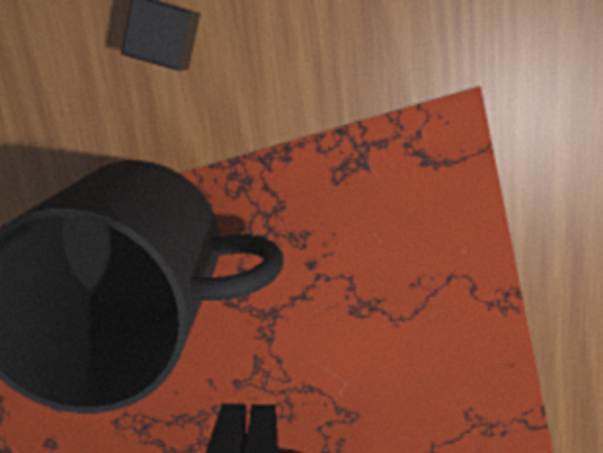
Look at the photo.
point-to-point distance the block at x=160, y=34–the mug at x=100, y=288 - 14.2 cm
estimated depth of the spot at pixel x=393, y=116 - 30.6 cm
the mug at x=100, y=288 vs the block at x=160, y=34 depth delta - 6.0 cm
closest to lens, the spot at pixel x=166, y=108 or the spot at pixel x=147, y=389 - the spot at pixel x=147, y=389
